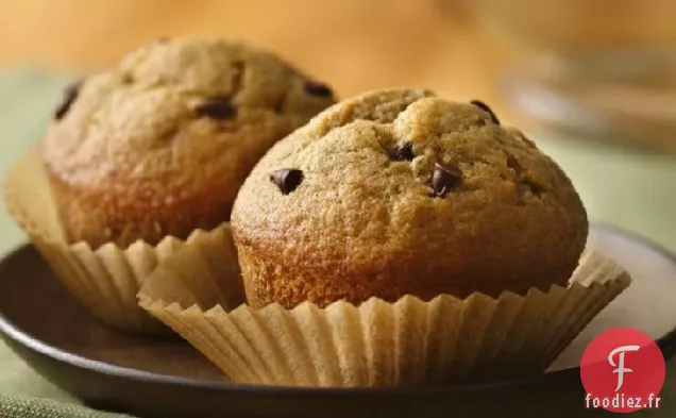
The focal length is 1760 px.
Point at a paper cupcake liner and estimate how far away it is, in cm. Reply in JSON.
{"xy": [386, 333], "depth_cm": 32.3}
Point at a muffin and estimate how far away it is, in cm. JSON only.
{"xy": [394, 255], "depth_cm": 32.5}
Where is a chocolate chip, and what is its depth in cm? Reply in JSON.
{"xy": [217, 109], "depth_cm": 39.3}
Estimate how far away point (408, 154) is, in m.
0.339
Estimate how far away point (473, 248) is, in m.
0.326
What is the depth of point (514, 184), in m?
0.337
